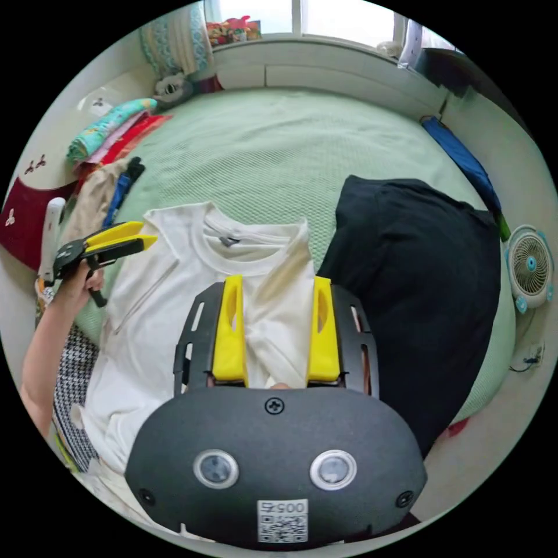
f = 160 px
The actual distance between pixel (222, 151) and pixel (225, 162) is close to 6.5cm.
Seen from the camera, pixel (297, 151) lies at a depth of 30.7cm.
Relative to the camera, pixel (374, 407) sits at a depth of 4.1cm.
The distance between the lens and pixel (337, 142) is 32.7cm.
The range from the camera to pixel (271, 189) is 26.7cm.
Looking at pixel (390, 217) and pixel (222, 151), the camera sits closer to pixel (390, 217).
